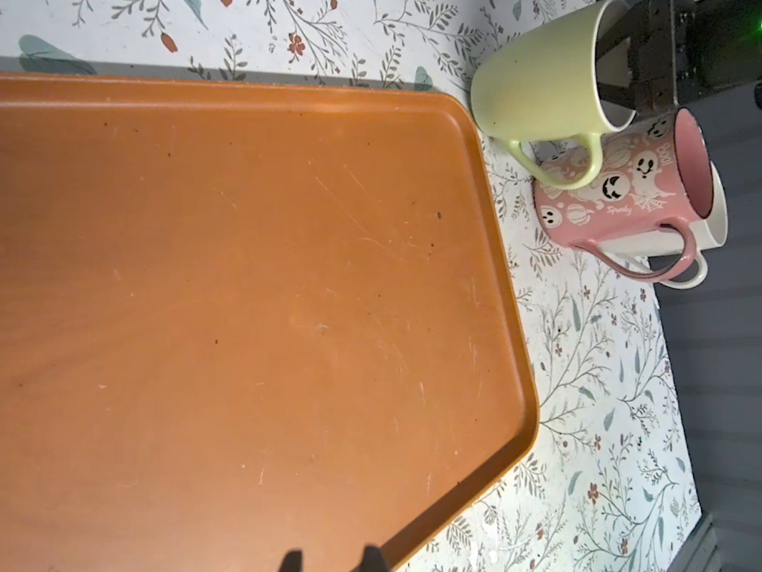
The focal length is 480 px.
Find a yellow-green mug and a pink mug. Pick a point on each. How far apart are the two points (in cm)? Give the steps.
Yellow-green mug: pixel (534, 89), depth ≈ 35.4 cm
Pink mug: pixel (648, 190), depth ≈ 37.6 cm
Offset in the image plane ≈ 11.8 cm
Depth offset = 37.6 − 35.4 = 2.2 cm
Total distance = √(offset in the image plane² + depth offset²) = √(11.8² + 2.2²) = 12.0 cm
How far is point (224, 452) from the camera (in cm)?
23.6
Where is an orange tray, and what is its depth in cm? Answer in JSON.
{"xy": [180, 292], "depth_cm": 23.2}
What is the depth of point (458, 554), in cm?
33.3
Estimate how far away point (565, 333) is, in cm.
46.0
